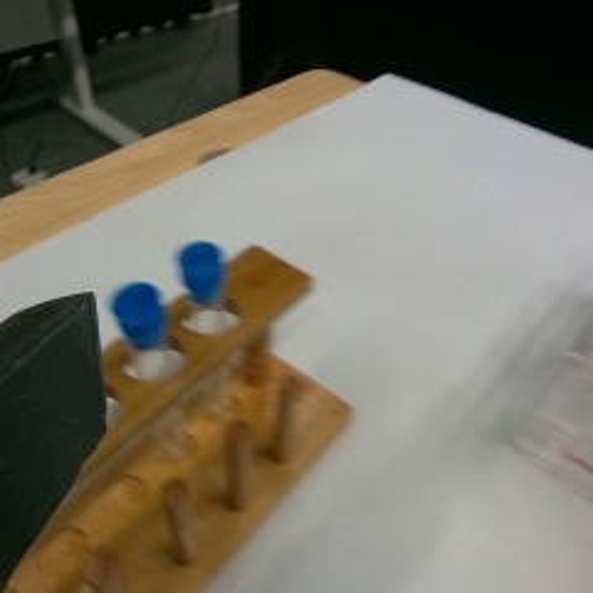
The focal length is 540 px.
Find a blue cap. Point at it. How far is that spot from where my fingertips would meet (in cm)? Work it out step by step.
Where the fingertips would meet: pixel (351, 332), depth ~ 11.4 cm
Blue cap: pixel (137, 307), depth ~ 16.7 cm
Forward = object depth - fingertip depth = 16.7 - 11.4 = 5.3 cm
Right of the fingertips ~ -6.2 cm
Down from the fingertips ~ -0.4 cm
Straight-line distance = sqrt(forward**2 + right**2 + down**2) = sqrt(5.3**2 + (-6.2)**2 + (-0.4)**2) = 8.2 cm
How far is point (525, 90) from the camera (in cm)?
96.3
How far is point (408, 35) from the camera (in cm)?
113.3
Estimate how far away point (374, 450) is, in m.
0.27
